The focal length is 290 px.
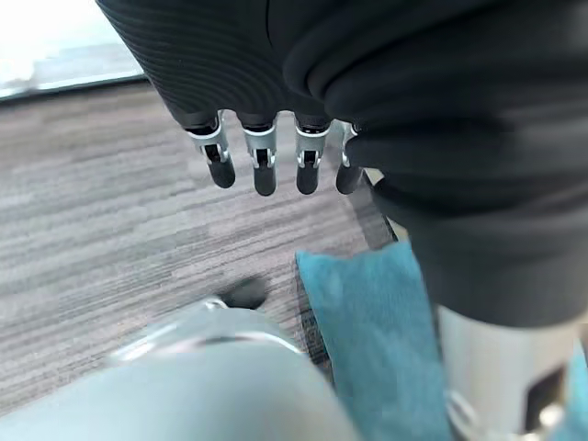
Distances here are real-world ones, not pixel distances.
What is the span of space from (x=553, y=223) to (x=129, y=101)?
873mm

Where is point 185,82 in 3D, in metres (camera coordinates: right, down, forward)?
(-0.034, -0.046, 0.086)

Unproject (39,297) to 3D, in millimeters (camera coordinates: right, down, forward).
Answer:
(-475, 109, 523)

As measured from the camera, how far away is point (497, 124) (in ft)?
0.153

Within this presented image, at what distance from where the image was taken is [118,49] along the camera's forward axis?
0.730m

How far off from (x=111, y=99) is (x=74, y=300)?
48.7 cm

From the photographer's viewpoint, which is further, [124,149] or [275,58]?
[124,149]

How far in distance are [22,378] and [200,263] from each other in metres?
0.337

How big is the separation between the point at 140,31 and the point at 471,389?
0.394 feet

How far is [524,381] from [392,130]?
0.063 meters

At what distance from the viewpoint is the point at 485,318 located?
6.4 cm

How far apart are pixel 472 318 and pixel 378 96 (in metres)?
0.053

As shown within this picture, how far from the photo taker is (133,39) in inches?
2.87

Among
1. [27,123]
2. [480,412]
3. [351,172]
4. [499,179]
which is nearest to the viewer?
[499,179]

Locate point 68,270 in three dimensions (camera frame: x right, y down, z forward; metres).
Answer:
(-0.440, 0.063, 0.548)

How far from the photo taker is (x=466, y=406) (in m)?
0.075

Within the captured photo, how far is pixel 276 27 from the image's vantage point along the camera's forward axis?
6.0cm

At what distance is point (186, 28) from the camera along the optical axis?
0.067 meters

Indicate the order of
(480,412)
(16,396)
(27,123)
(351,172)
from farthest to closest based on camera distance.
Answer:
(27,123) > (16,396) > (351,172) > (480,412)

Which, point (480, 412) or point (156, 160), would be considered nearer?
point (480, 412)

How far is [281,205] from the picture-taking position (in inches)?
26.58

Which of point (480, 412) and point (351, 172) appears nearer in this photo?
point (480, 412)

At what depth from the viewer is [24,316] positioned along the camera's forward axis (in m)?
0.508
